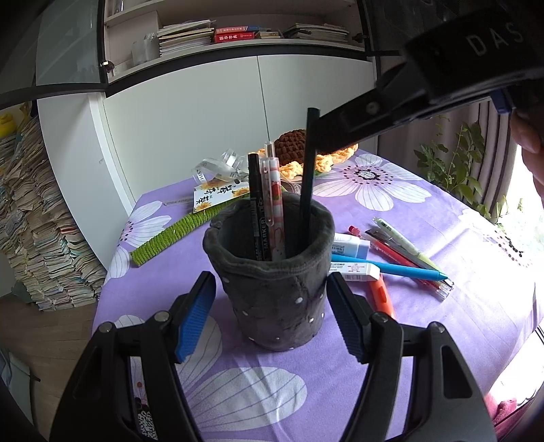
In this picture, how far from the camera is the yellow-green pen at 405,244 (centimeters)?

20.1 centimetres

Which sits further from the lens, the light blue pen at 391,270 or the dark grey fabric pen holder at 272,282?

The light blue pen

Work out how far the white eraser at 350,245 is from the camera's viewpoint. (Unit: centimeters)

20.0 centimetres

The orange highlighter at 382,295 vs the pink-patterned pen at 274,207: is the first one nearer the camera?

No

